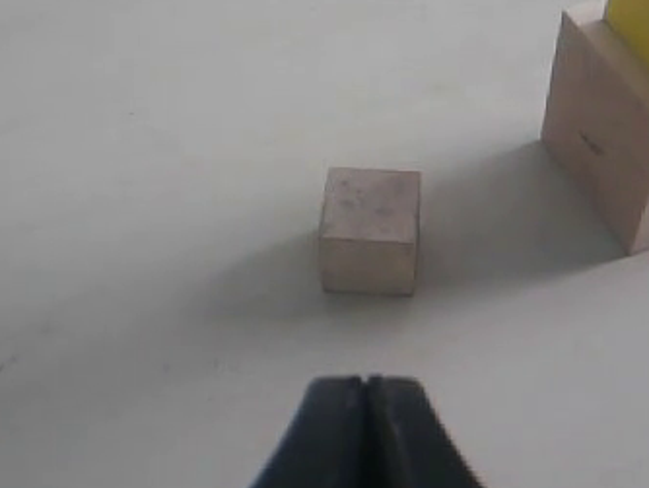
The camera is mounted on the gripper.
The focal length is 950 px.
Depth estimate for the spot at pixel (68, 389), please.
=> 39.5 cm
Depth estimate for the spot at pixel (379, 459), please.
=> 9.7 cm
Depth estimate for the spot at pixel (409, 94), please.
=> 48.9 cm
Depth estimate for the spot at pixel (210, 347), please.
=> 40.3 cm
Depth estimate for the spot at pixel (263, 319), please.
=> 40.9 cm
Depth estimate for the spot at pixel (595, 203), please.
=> 43.1 cm
